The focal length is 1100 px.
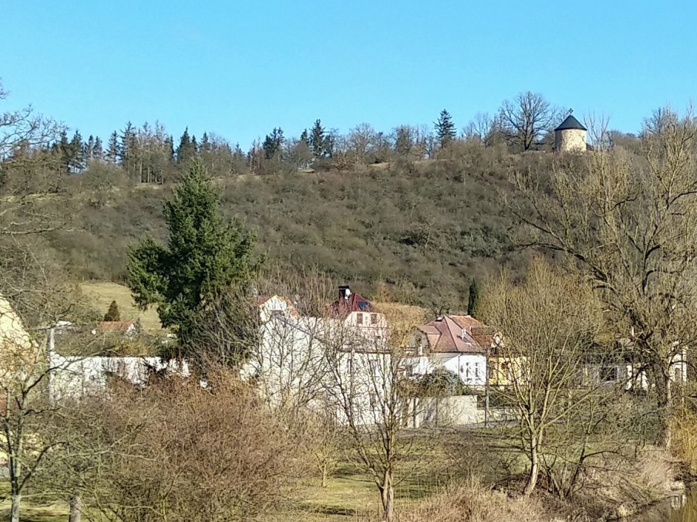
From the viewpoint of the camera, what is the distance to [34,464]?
527 inches

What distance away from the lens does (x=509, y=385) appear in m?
26.9

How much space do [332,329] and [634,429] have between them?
10.2 meters

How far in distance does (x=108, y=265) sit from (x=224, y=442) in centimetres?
5669

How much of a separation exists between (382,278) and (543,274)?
43.3 m

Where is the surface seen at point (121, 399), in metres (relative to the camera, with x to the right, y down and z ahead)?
(-3.17, 2.00, 16.32)

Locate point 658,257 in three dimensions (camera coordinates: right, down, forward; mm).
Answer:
(10226, -107, 35062)

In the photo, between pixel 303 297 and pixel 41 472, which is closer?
pixel 41 472

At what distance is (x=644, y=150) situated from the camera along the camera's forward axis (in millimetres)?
38759

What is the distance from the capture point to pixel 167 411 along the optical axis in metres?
15.3

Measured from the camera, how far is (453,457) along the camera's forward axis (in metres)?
30.0

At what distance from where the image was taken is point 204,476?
566 inches

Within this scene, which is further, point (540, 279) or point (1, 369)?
point (540, 279)

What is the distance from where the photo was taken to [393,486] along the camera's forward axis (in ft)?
88.1

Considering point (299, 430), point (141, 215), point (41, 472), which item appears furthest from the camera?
point (141, 215)

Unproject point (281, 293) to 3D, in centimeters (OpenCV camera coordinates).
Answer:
(-183, 95, 3239)

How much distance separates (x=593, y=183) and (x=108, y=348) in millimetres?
20961

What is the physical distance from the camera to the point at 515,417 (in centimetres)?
2857

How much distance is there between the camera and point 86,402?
1568cm

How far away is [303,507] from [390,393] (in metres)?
2.91

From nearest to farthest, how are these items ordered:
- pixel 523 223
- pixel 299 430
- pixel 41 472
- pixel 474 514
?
pixel 41 472, pixel 299 430, pixel 474 514, pixel 523 223

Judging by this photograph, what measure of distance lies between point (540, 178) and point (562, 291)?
1510 inches
